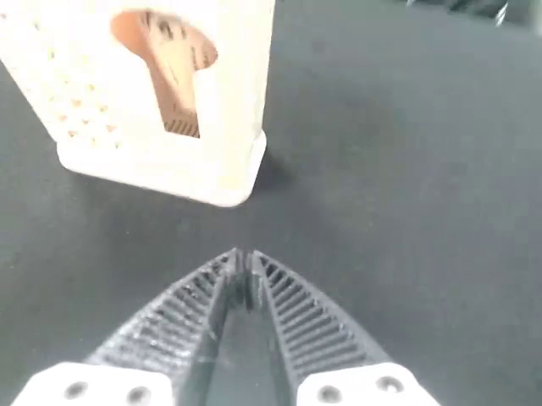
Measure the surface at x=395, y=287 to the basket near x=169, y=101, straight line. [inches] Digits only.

6.8

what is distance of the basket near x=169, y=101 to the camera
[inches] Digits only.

8.6

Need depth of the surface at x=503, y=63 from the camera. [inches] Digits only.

14.0

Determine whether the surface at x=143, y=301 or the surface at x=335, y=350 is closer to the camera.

surface at x=335, y=350

